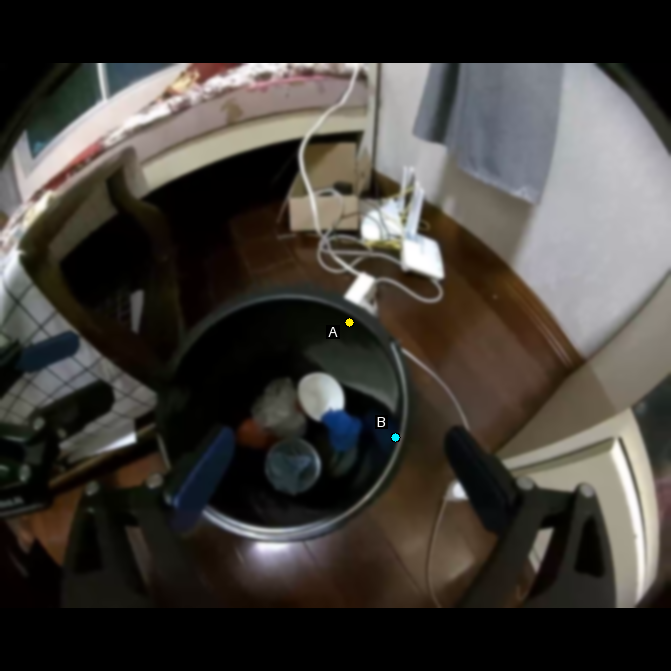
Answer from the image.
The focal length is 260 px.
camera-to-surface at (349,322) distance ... 26.0 cm.
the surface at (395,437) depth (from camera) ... 19.0 cm.
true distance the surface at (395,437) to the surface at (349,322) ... 12.4 cm.
